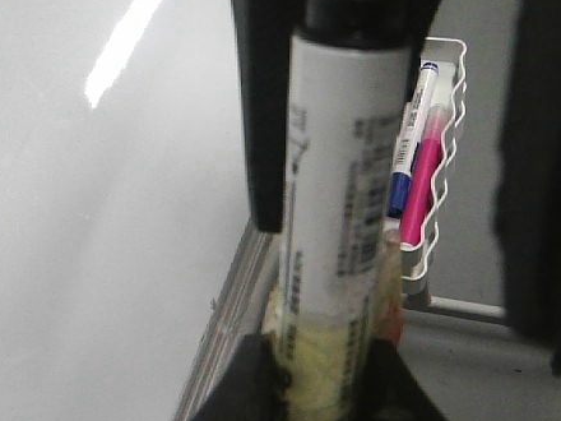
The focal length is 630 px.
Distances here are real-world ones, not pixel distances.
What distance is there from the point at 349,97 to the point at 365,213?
1.7cm

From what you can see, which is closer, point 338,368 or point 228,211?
point 338,368

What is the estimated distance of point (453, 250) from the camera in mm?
1008

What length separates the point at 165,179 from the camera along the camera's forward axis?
256mm

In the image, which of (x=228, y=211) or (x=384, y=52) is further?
(x=228, y=211)

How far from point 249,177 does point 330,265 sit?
0.039 m

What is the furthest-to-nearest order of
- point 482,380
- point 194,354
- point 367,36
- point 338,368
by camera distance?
1. point 482,380
2. point 194,354
3. point 338,368
4. point 367,36

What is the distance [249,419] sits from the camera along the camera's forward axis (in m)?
0.084

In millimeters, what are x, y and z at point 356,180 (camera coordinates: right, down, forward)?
(10, -4, 80)

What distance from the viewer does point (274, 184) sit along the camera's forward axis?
12.8cm

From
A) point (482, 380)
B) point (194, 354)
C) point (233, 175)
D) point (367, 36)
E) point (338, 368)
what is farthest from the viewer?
point (482, 380)

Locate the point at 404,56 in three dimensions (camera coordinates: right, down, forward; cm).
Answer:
(1.5, -1.9, 7.6)

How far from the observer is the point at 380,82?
0.075 meters

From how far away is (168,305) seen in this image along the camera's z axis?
0.763ft

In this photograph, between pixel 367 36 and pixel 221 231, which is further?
pixel 221 231

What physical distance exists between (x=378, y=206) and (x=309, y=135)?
1.4cm

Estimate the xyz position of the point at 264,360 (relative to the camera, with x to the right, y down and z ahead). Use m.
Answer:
(-0.003, 0.024, 0.101)

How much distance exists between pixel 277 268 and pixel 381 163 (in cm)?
14.4

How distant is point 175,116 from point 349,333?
0.638 ft

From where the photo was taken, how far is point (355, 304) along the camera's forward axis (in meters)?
0.090

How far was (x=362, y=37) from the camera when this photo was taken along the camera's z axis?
0.237 feet

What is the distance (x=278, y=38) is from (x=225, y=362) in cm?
15.2

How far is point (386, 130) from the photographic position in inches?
3.09
